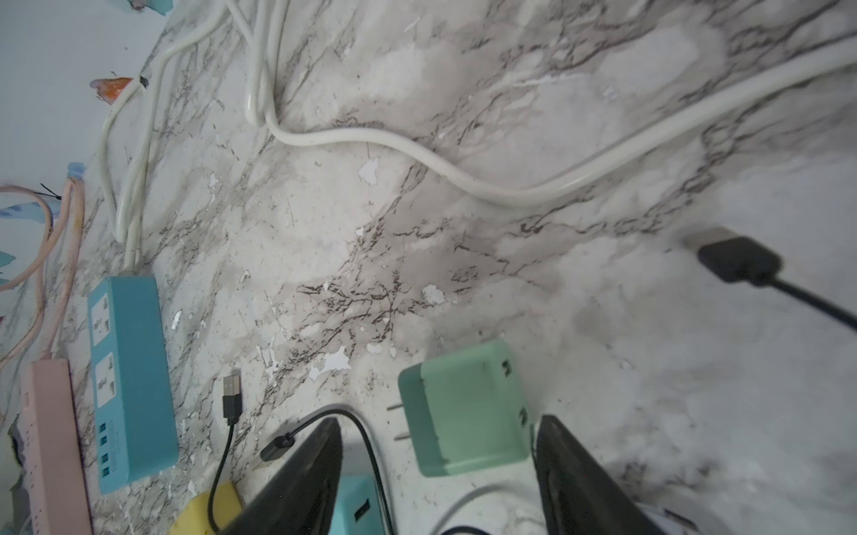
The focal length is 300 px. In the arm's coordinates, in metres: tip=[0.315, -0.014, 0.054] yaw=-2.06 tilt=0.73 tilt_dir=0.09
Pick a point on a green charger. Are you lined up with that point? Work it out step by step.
Green charger: at (464, 408)
Spot straight below the gripper: (452, 419)
Offset right in the image ≈ 0.004 m
Offset up in the image ≈ 0.005 m
Image right, in the arm's axes = (cos(yaw), sin(yaw)) = (cos(-2.06), sin(-2.06)) = (-0.470, -0.883)
Image up, in the arm's axes = (-sin(yaw), cos(yaw)) = (0.883, -0.470)
Move = offset right * image right + offset up * image up = 0.004 * (-0.470, -0.883) + 0.005 * (0.883, -0.470) = (0.003, -0.006) m
Goal = tip + move = (0.315, -0.014) + (0.003, -0.006) = (0.318, -0.020) m
Length of the move = sqrt(0.003^2 + (-0.006)^2) = 0.007 m
Lined up (within 0.02 m)? 0.007 < 0.02, so yes
